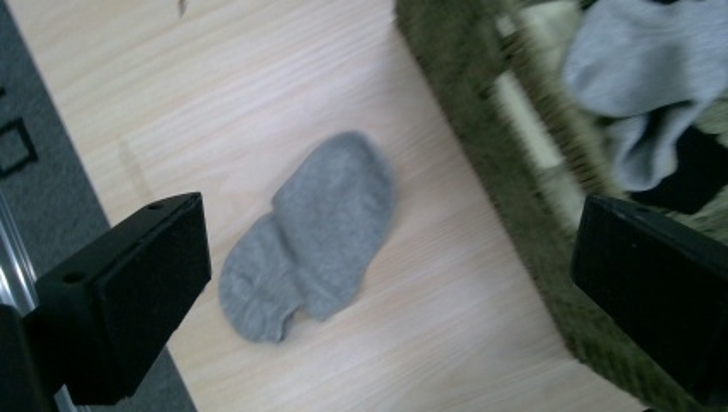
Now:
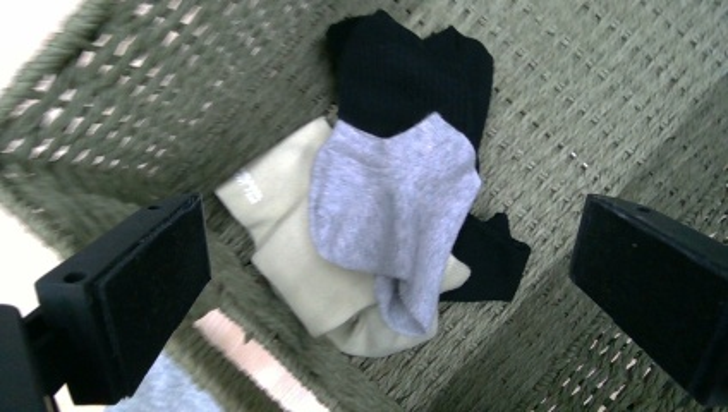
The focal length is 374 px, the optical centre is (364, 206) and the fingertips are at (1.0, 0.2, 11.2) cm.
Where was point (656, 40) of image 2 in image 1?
out of view
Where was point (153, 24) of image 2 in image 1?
out of view
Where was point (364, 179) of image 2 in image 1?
[630, 40]
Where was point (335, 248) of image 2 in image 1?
[586, 89]
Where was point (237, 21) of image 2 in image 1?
out of view
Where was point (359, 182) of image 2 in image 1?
[623, 43]
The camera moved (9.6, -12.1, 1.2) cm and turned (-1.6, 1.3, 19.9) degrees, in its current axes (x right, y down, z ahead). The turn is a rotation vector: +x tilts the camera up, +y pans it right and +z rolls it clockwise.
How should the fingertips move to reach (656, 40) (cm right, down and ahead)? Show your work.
In image 1: out of view, so can't triangulate
Depth ≈ 22.7 cm
Right of the camera ≈ 18.0 cm
Down from the camera ≈ -10.2 cm
From the fingertips = (right, down, depth) - fingertips = (18.0, -10.2, 22.7) - (1.0, 0.2, 11.2) = (17.0, -10.4, 11.5) cm
Between the fingers? no
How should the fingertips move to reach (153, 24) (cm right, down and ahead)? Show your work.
In image 1: out of view, so can't triangulate
Depth ≈ 14.2 cm
Right of the camera = (x - centre x) × depth / focal length = (153 - 364) × 14.2 / 374 = -8.0 cm
Down from the camera = (y - centre y) × depth / focal length = (24 - 206) × 14.2 / 374 = -6.9 cm
From the fingertips = (right, down, depth) - fingertips = (-8.0, -6.9, 14.2) - (1.0, 0.2, 11.2) = (-9.0, -7.1, 3.0) cm
Between the fingers? no
